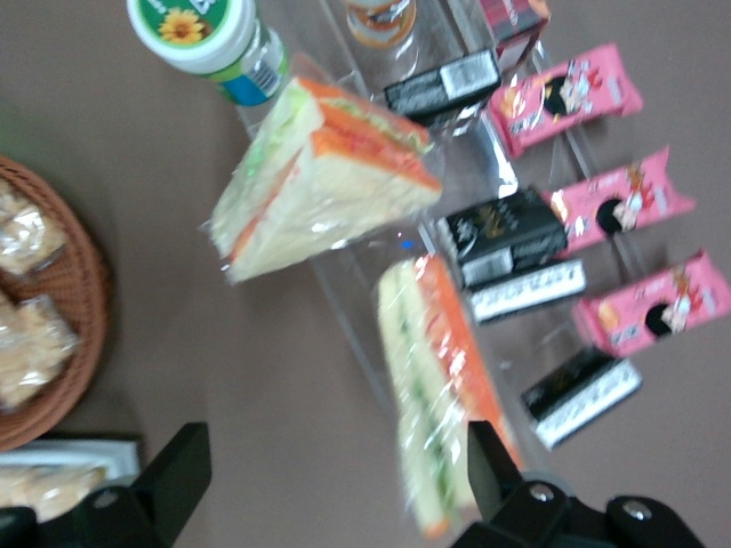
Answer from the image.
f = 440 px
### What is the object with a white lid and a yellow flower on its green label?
A plastic jar

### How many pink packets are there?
Three

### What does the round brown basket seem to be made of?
Woven wicker

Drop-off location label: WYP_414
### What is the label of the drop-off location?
The drop-off location label is WYP_414.

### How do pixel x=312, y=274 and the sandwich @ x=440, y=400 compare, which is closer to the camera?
the sandwich @ x=440, y=400

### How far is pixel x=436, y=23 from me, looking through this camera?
38.1 centimeters

